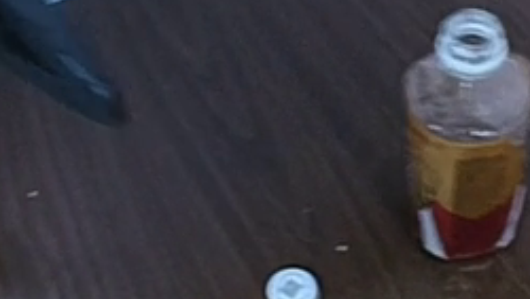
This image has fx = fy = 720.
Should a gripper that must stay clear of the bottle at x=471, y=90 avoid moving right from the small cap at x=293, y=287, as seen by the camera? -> Yes.
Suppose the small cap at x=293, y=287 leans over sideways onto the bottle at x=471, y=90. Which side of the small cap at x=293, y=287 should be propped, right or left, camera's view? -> Right.
